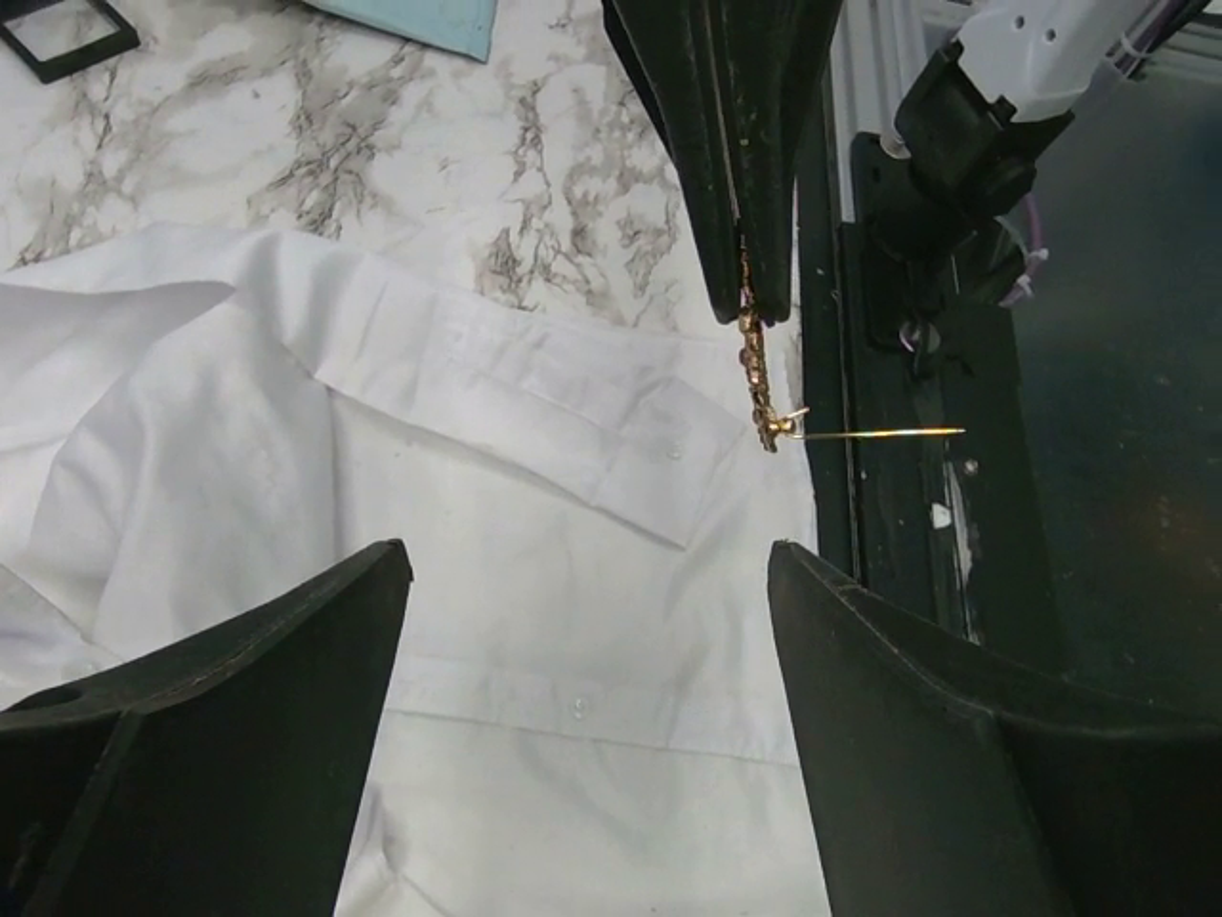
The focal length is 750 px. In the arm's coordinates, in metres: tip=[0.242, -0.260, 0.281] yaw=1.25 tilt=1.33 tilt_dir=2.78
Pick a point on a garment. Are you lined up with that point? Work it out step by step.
Garment: at (235, 409)
Where the gripper would land, going straight down: (531, 722)
Gap right in the picture ≈ -0.149 m
Gap up in the picture ≈ 0.130 m
Picture right, in the arm's axes = (cos(yaw), sin(yaw)) = (cos(1.25), sin(1.25)) = (0.315, 0.949)
Picture up, in the arm's axes = (-sin(yaw), cos(yaw)) = (-0.949, 0.315)
Move = gap right · picture right + gap up · picture up = -0.149 · (0.315, 0.949) + 0.130 · (-0.949, 0.315) = (-0.170, -0.100) m
Target = tip + move = (0.242, -0.260) + (-0.170, -0.100) = (0.072, -0.360) m
Length of the move = √((-0.170)² + (-0.100)²) = 0.197 m
Lined up (within 0.02 m)? 0.197 ≥ 0.02, so no
